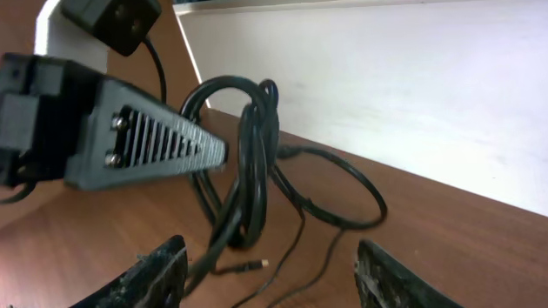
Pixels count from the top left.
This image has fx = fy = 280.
The estimated distance from the surface at 168,253 to the surface at 137,62 is 99.5 cm.
The surface at 117,198 appears at a camera distance of 79.0 cm.
Seen from the camera, the surface at 137,62 lies at a depth of 91.8 cm.
Out of the surface at 168,253 and the surface at 191,258, closest to the camera is the surface at 168,253.
A string stretched from the surface at 191,258 to the surface at 459,229 would measure 52.0 cm.
The camera's distance to the surface at 531,277 comes out to 43.2 cm.
Between the surface at 117,198 and the surface at 531,277, the distance is 90.9 cm.
The scene depth at the surface at 310,91 is 73.9 cm.
